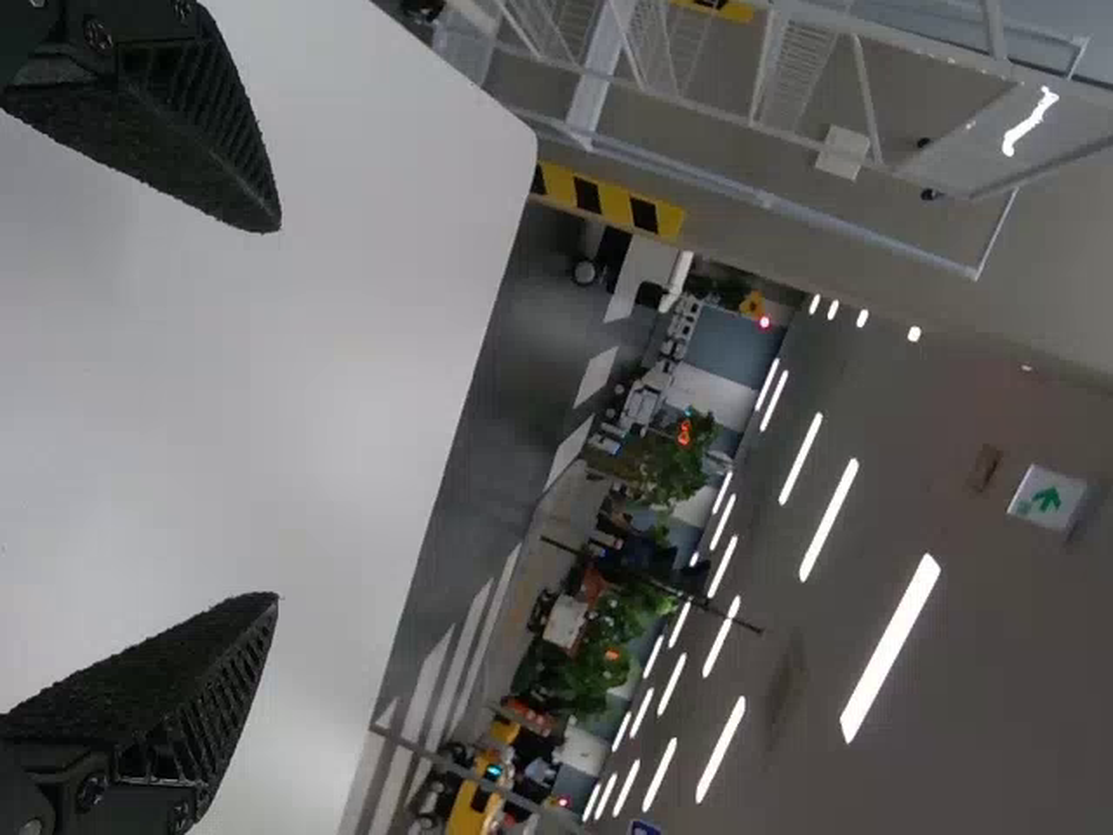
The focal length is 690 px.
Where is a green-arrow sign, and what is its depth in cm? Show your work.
Position in the image: (1049, 498)
Opposite edges: (1037, 527), (1060, 474)
Size in pixels = √((1060 - 1037)² + (527 - 474)²) = 58 px
True size ≈ 23.6 cm
Distance = focal length · true size / size in pixels = 690 · 23.6 / 58 = 280.8 cm
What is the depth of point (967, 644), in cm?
333.6
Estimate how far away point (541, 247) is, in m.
3.781
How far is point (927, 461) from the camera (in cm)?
468.0
